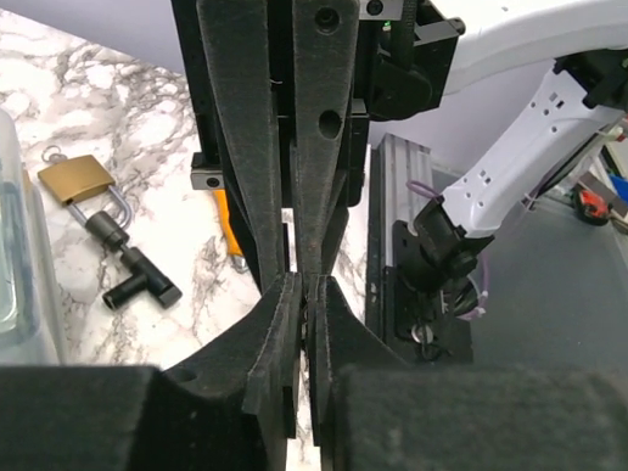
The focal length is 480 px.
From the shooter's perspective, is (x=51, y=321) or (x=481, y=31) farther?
(x=51, y=321)

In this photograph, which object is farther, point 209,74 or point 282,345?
point 209,74

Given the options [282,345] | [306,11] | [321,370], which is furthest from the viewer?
[306,11]

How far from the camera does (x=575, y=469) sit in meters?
0.029

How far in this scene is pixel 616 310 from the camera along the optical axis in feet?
2.583

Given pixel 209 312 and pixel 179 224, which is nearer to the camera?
pixel 209 312

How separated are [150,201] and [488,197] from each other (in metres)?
0.401

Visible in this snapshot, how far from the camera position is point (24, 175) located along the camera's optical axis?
13.13 inches

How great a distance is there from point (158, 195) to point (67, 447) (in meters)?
0.607

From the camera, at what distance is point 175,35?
747 mm

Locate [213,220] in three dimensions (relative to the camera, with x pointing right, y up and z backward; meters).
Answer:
(-0.128, 0.019, -0.613)

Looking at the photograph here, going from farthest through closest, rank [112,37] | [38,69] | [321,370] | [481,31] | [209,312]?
[112,37] → [38,69] → [209,312] → [481,31] → [321,370]

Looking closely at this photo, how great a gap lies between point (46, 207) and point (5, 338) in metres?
0.329

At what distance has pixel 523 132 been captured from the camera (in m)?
0.462

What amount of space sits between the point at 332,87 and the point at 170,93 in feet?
2.100

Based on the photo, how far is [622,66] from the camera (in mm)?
367

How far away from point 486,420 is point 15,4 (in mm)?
927

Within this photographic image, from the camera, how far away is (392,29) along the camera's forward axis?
0.262m

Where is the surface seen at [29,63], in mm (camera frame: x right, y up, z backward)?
(-396, 239, -666)

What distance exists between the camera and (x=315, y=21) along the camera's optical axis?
14.8 cm

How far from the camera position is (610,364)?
703 mm

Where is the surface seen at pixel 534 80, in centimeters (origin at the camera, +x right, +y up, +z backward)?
(35.3, 24.7, -74.2)

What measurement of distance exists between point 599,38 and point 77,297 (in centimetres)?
51.8
